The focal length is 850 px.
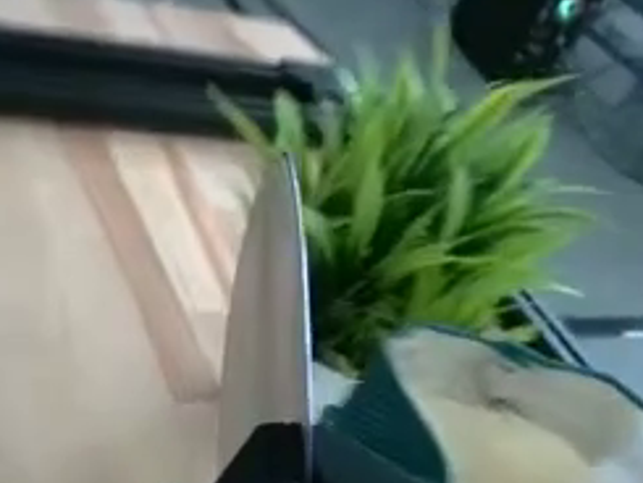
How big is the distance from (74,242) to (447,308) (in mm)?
198

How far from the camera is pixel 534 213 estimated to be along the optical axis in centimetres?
27.3

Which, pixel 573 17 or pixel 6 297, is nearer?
pixel 6 297

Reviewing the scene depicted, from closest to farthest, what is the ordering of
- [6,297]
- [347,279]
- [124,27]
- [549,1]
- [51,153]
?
[347,279] < [6,297] < [51,153] < [124,27] < [549,1]

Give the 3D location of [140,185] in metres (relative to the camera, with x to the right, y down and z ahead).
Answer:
(-0.096, -0.029, 0.448)

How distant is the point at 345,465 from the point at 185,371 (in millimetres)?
269

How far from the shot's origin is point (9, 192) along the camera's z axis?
1.306 ft

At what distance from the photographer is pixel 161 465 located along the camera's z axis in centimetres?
30.8

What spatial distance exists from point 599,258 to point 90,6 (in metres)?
2.209

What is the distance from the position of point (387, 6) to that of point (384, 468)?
357.4 cm

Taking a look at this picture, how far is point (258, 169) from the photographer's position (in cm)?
50.7

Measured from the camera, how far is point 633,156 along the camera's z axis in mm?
3245

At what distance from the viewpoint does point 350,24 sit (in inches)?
127.16

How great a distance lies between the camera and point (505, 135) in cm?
27.8

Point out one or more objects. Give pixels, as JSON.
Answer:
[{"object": "thin metal blade", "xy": [276, 332]}]

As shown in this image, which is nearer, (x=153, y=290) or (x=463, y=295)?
(x=463, y=295)

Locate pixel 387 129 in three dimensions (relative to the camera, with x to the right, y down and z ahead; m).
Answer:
(0.019, -0.033, 0.266)

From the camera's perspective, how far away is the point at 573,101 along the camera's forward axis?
11.522 ft
